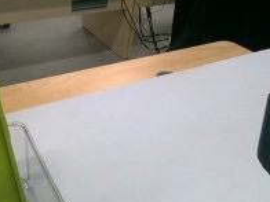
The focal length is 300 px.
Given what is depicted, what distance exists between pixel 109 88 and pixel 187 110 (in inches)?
4.66

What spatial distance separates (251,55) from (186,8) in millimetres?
1007

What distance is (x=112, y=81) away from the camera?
0.514m

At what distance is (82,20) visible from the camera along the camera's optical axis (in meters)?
2.282

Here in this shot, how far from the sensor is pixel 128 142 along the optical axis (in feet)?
1.203

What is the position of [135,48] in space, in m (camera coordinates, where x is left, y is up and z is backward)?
(0.001, 0.335, -1.914)

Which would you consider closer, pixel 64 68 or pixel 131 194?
pixel 131 194

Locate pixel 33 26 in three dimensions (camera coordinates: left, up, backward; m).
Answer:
(0.738, 0.543, -2.074)

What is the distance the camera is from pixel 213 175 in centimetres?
34.6

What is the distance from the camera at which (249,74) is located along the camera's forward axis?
55.2 cm

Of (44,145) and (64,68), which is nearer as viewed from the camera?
(44,145)

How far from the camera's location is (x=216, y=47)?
0.693m

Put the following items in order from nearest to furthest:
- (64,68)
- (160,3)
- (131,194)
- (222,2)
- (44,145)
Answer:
(131,194) → (44,145) → (222,2) → (64,68) → (160,3)

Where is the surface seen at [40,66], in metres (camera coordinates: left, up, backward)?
(0.544, 0.198, -1.656)

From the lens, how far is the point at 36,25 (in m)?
2.094

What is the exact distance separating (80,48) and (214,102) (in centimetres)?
154.6

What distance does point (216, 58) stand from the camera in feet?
2.114

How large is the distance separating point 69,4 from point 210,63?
3.626ft

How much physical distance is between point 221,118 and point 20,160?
280 millimetres

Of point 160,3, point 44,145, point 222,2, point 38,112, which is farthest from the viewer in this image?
point 160,3

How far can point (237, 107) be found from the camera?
0.464 meters

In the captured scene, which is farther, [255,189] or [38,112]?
[38,112]

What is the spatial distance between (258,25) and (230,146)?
3.919ft
